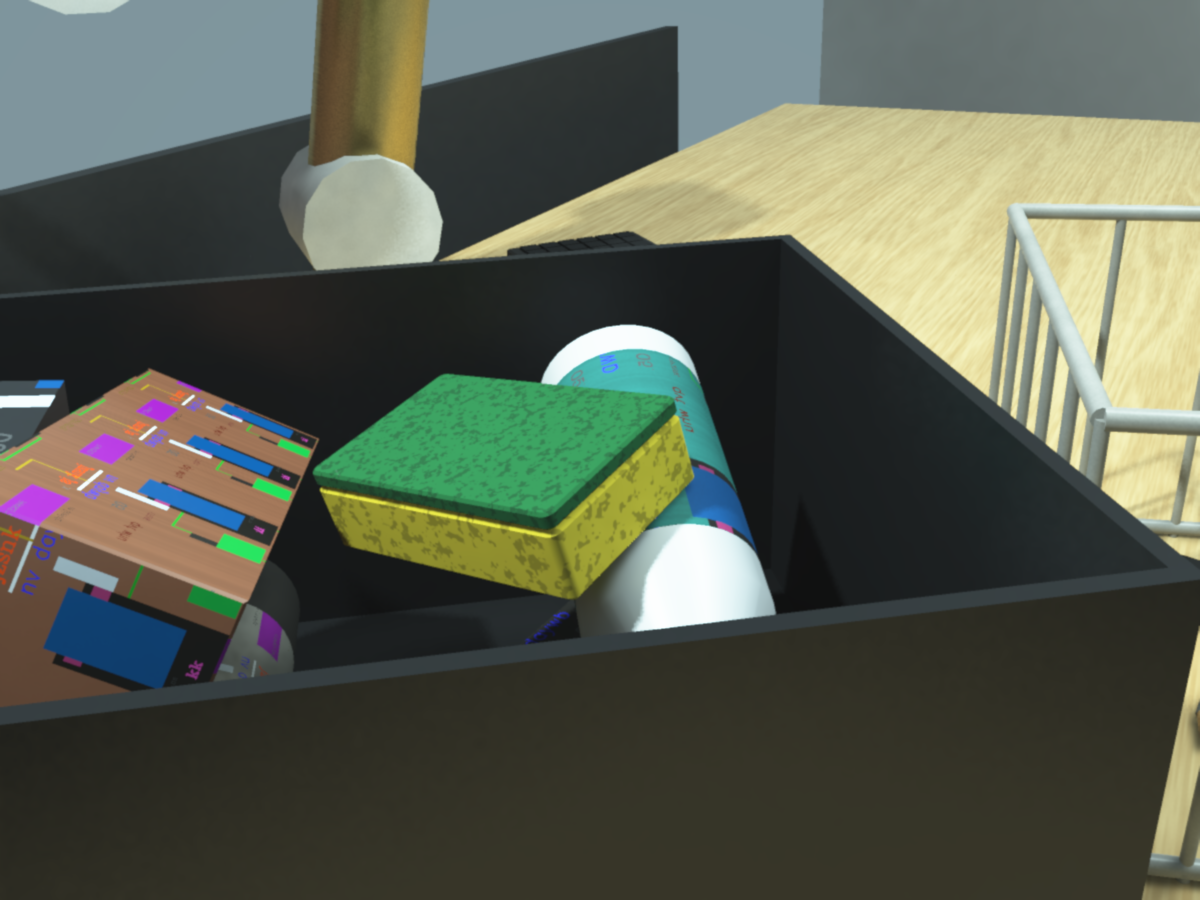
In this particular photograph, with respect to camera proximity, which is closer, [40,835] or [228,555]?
[40,835]

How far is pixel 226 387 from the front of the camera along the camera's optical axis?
20.07 inches

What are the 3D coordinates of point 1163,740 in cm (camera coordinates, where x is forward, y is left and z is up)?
(27.7, -13.1, -6.7)

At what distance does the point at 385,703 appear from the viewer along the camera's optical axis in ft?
0.78

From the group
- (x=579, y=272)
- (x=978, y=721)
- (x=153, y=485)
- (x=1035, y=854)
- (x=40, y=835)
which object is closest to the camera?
(x=40, y=835)

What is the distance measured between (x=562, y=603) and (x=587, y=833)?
0.31m

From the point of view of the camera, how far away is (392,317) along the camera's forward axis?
0.51 metres

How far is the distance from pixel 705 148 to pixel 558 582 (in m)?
1.32

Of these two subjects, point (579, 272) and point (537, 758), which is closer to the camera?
point (537, 758)

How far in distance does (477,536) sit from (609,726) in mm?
123

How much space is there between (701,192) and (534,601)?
0.88 metres

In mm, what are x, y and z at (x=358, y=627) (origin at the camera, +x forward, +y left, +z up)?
(557, 113, -83)

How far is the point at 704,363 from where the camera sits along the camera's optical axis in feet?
1.77

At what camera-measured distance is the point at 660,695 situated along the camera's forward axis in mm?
248

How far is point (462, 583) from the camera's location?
1.863 ft

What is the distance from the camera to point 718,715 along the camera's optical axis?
253mm

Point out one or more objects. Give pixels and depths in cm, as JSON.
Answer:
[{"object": "sponge", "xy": [509, 479], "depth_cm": 36.0}]

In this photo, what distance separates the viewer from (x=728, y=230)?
1202 millimetres
